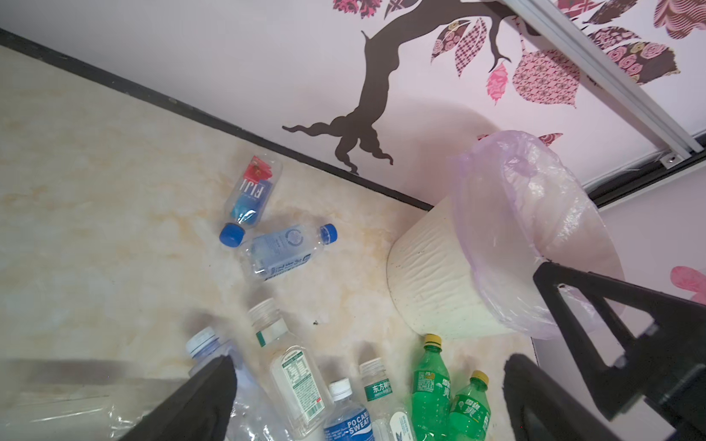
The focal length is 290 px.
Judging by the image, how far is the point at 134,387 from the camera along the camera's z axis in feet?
1.14

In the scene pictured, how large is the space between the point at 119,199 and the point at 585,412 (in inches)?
20.58

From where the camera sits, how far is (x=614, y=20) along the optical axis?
0.39m

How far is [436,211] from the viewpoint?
1.578 ft

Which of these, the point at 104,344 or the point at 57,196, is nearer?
the point at 104,344

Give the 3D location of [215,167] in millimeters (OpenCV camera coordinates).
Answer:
(-236, -86, 505)

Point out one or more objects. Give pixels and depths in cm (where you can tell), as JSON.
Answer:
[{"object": "Fiji bottle", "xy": [252, 196], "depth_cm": 45.5}, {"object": "clear blue-capped bottle", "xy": [284, 249]}]

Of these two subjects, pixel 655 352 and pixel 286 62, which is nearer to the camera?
pixel 655 352

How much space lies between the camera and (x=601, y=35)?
0.41 meters

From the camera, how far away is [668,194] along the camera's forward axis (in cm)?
58.1

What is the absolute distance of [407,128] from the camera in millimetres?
586

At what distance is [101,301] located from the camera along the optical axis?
14.36 inches

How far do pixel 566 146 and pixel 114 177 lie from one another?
0.84m

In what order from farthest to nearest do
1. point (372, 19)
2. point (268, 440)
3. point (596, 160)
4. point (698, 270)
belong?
point (596, 160), point (698, 270), point (372, 19), point (268, 440)

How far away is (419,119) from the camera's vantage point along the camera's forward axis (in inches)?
22.29

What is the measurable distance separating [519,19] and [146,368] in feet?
2.18

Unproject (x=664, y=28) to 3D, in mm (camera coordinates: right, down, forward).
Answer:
(465, -267, 392)

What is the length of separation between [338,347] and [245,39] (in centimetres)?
48.3
